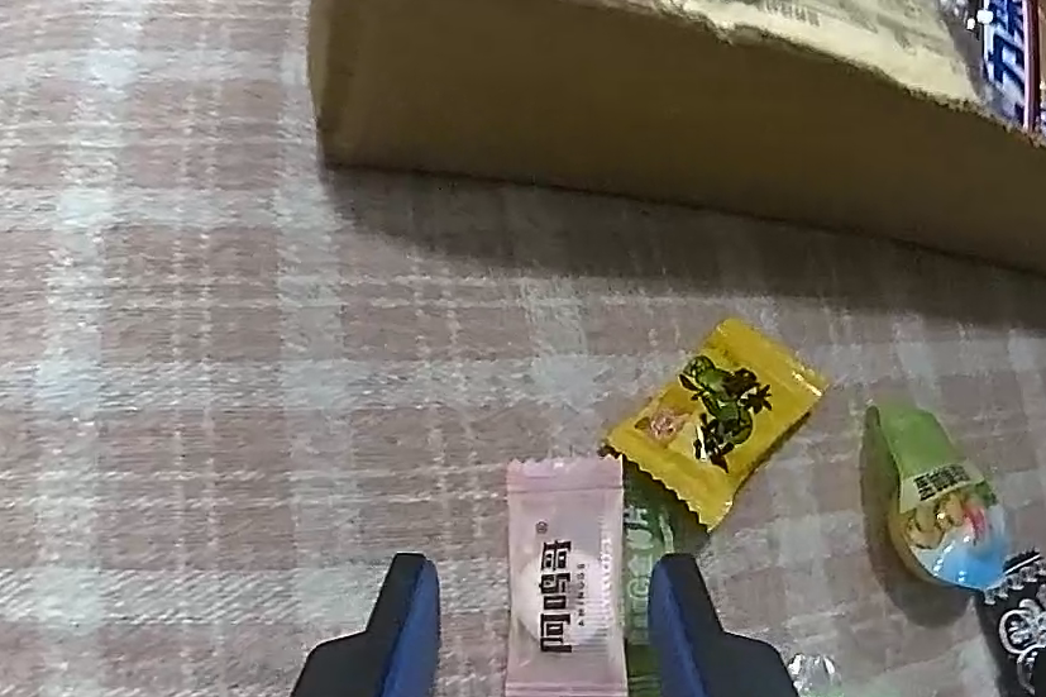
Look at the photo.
(1) Using column numbers that increase to the right, is the column of the pink candy wrapper the smaller number compared with the yellow packet at (745, 394)?
Solution: Yes
(2) If you cut the photo in half but wanted to keep the yellow packet at (745, 394), which half would you keep, right or left?
Solution: Right
